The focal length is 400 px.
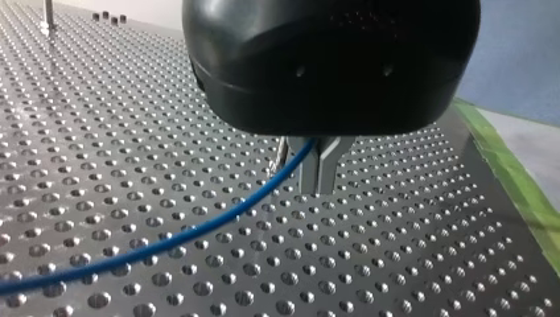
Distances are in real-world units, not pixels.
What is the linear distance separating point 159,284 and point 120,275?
0.02 meters

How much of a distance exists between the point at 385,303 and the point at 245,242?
8.1 cm

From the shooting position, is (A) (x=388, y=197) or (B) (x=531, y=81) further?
(B) (x=531, y=81)

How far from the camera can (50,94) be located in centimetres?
34.7

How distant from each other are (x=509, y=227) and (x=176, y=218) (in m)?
0.24

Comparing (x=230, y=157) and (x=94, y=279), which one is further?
(x=230, y=157)

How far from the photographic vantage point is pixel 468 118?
554 millimetres

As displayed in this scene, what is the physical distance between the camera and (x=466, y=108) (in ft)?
1.96

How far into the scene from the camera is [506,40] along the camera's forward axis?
91.1cm

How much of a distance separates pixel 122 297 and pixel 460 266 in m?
0.19

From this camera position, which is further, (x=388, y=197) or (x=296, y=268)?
(x=388, y=197)

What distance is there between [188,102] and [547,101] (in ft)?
2.42

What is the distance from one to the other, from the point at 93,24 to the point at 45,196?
0.45 meters

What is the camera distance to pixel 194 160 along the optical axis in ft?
0.98

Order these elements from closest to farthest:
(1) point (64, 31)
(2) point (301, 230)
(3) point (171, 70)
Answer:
(2) point (301, 230) < (3) point (171, 70) < (1) point (64, 31)

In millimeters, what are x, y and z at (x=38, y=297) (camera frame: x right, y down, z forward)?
(-103, 53, 168)

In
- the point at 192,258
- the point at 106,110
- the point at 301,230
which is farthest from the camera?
the point at 106,110

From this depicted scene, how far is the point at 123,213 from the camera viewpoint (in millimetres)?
230

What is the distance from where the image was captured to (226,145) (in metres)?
0.33

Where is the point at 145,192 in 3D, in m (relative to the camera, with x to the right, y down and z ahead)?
(-0.086, 0.013, 0.250)

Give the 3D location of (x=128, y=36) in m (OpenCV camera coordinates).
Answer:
(-0.220, -0.191, 0.570)

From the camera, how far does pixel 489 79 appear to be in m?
0.84

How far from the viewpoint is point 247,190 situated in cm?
27.5
